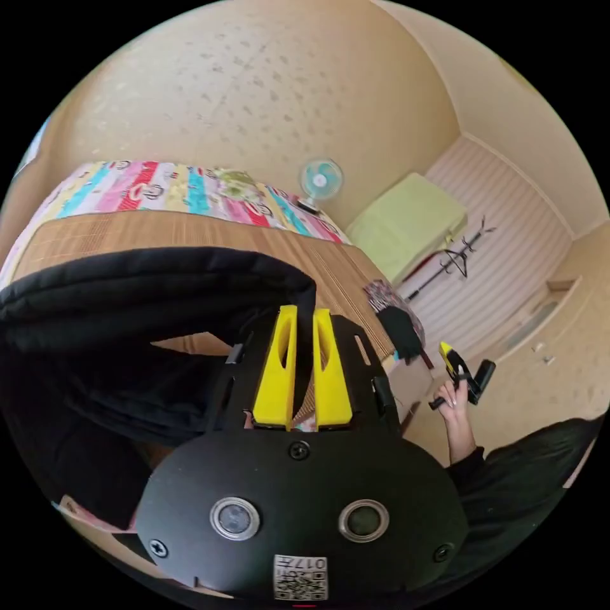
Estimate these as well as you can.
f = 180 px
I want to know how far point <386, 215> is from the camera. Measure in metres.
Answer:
1.918 metres.
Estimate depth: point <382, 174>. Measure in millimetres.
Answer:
1625 millimetres.
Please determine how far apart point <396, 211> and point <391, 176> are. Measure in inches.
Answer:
18.3 inches.
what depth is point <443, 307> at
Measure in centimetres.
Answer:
201.5 centimetres.
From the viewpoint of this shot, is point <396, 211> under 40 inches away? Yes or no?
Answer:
No.
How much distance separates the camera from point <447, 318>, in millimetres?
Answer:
1990 millimetres.
